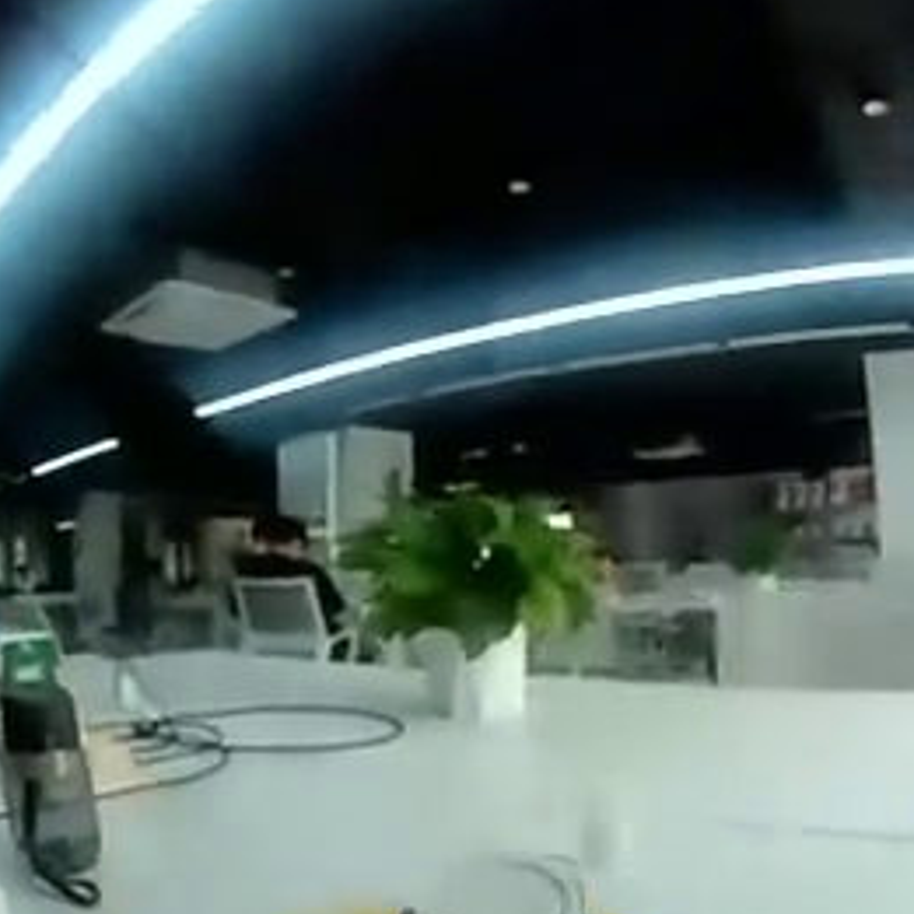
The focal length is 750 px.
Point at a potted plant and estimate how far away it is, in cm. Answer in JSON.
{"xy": [474, 576], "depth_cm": 93.9}
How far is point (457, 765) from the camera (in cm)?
78.8
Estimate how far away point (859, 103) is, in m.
2.33
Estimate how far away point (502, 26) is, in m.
2.06
